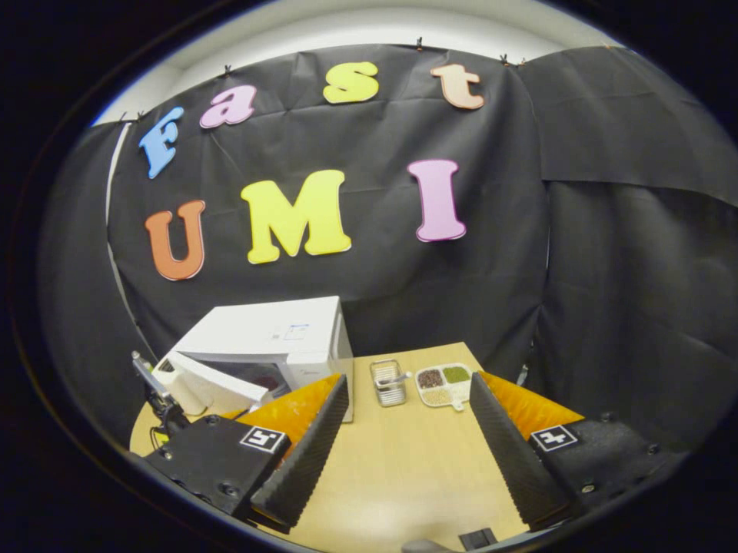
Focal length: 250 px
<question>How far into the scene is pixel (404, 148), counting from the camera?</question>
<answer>Approximately 68.2 cm</answer>
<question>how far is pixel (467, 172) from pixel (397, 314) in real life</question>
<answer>Approximately 59.6 cm</answer>
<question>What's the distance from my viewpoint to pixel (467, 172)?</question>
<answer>Approximately 67.7 cm</answer>
